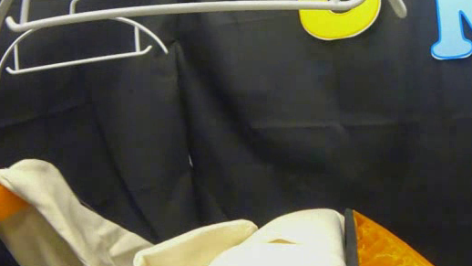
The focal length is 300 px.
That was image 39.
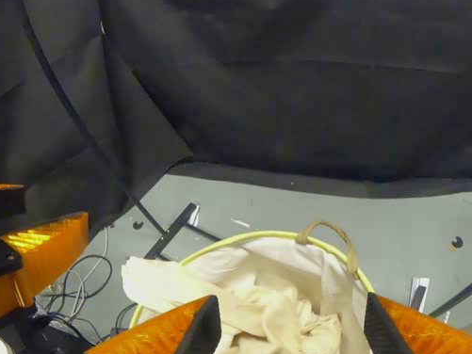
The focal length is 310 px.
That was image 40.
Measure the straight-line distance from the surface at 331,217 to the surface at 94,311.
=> Around 99 centimetres.
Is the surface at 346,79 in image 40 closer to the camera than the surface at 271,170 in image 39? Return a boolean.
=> True
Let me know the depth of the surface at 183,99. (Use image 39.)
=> Around 109 centimetres.
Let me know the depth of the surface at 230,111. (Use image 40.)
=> Around 96 centimetres.
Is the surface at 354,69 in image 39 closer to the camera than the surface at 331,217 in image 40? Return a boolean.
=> True
